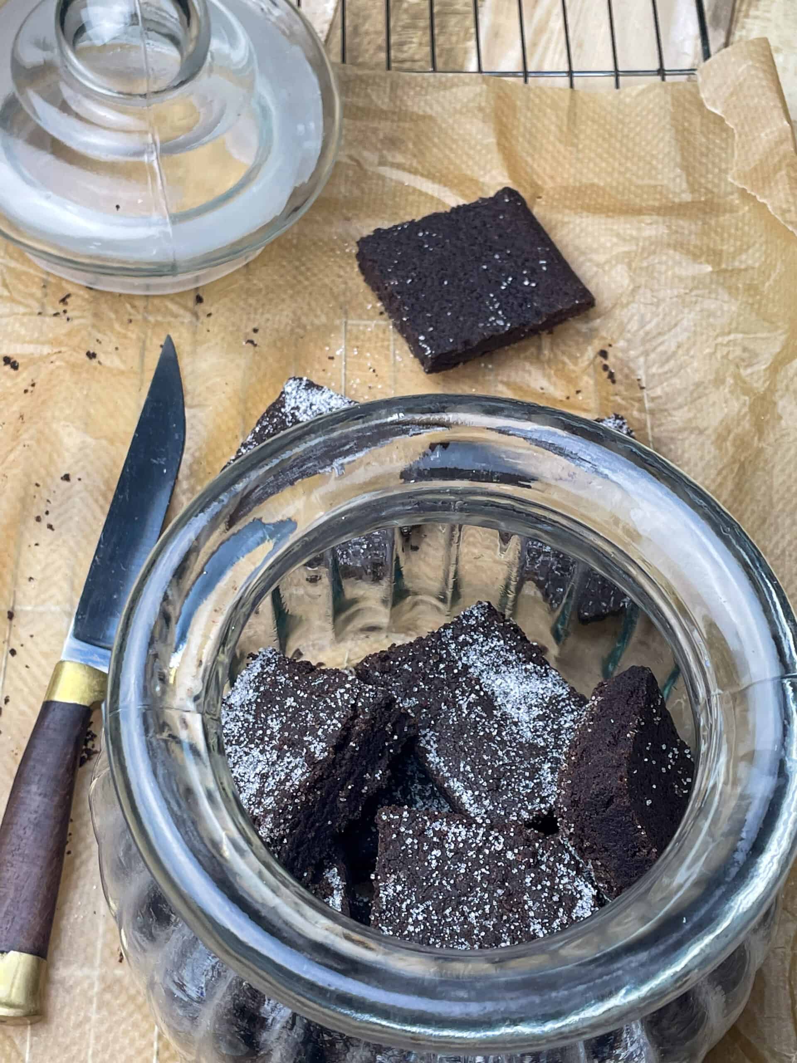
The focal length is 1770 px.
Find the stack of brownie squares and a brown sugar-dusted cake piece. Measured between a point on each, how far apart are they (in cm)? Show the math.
Stack of brownie squares: at (458, 784), depth ≈ 43.3 cm
Brown sugar-dusted cake piece: at (470, 280), depth ≈ 54.4 cm
Offset in the image plane ≈ 13.9 cm
Depth offset = 54.4 − 43.3 = 11.1 cm
Distance = √(offset in the image plane² + depth offset²) = √(13.9² + 11.1²) = 17.8 cm
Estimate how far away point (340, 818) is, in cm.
43.0
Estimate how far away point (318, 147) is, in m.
0.547
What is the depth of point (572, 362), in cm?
54.5
